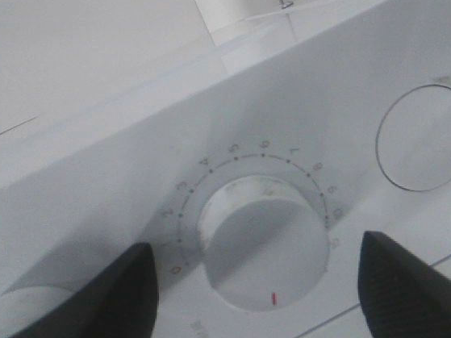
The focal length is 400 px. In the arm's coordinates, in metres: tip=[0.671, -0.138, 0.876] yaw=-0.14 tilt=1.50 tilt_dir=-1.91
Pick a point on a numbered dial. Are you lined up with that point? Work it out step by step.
Numbered dial: pixel (263, 241)
Where the gripper would land if lowered straight down: (292, 252)
Gap right in the picture ≈ -0.008 m
Gap up in the picture ≈ 0.007 m
Picture right, in the arm's axes = (cos(yaw), sin(yaw)) = (cos(-0.14), sin(-0.14)) = (0.990, -0.140)
Picture up, in the arm's axes = (-sin(yaw), cos(yaw)) = (0.140, 0.990)
Move = gap right · picture right + gap up · picture up = -0.008 · (0.990, -0.140) + 0.007 · (0.140, 0.990) = (-0.007, 0.008) m
New position = tip + move = (0.671, -0.138) + (-0.007, 0.008) = (0.664, -0.130) m
Length of the move = √((-0.007)² + 0.008²) = 0.011 m
Lined up (within 0.02 m)? 0.011 < 0.02, so yes
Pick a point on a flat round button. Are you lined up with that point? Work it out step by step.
Flat round button: pixel (426, 137)
Where the gripper would land if lowered straight down: (292, 252)
Gap right in the picture ≈ -0.016 m, ignoring height (the point only appears right of the landing spot because of the viewpoint)
Gap up in the picture ≈ -0.014 m, ignoring height (the point only appears above the landing spot because of the viewpoint)
Picture right, in the arm's axes = (cos(yaw), sin(yaw)) = (cos(-0.14), sin(-0.14)) = (0.990, -0.140)
Picture up, in the arm's axes = (-sin(yaw), cos(yaw)) = (0.140, 0.990)
Move = gap right · picture right + gap up · picture up = -0.016 · (0.990, -0.140) + (-0.014) · (0.140, 0.990) = (-0.018, -0.012) m
New position = tip + move = (0.671, -0.138) + (-0.018, -0.012) = (0.653, -0.150) m
Length of the move = √((-0.018)² + (-0.012)²) = 0.022 m
Lined up (within 0.02 m)? 0.022 ≥ 0.02, so no
